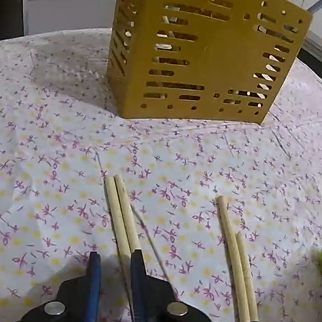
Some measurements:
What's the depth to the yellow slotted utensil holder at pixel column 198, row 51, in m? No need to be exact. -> 0.18 m
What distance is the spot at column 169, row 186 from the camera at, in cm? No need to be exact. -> 17 cm
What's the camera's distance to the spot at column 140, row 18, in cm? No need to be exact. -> 15 cm
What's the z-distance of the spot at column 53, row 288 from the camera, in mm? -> 106 mm
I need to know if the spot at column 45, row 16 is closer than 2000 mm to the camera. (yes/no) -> yes
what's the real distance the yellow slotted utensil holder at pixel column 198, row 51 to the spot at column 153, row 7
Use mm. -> 49 mm
